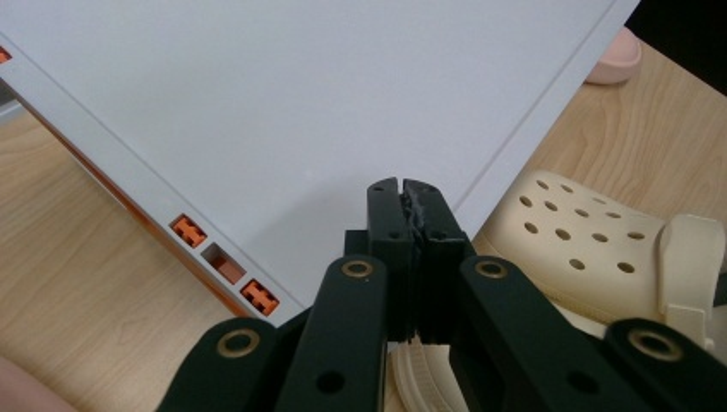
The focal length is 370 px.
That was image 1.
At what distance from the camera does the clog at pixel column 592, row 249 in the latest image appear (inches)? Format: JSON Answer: {"value_in": 9.4}
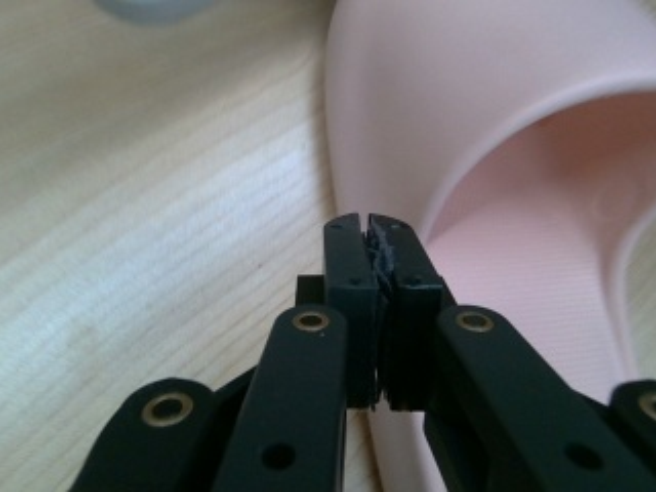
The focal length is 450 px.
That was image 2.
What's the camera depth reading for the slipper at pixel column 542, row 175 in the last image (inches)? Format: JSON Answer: {"value_in": 7.2}
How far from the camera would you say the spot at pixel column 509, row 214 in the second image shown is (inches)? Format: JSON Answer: {"value_in": 7.2}
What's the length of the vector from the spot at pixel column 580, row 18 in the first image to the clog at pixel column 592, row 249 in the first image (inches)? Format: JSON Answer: {"value_in": 5.5}
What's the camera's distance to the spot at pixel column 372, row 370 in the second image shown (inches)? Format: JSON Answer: {"value_in": 3.2}
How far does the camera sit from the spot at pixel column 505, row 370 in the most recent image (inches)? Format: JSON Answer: {"value_in": 2.5}
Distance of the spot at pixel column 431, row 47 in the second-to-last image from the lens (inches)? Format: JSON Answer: {"value_in": 5.9}
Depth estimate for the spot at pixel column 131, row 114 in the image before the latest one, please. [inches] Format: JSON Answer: {"value_in": 4.6}
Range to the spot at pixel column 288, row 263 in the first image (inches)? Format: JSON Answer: {"value_in": 4.2}
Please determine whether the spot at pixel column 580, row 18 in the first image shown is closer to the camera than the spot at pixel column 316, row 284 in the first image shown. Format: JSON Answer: {"value": false}
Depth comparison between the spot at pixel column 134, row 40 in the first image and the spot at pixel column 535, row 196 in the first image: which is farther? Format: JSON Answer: {"value": "spot at pixel column 535, row 196 in the first image"}
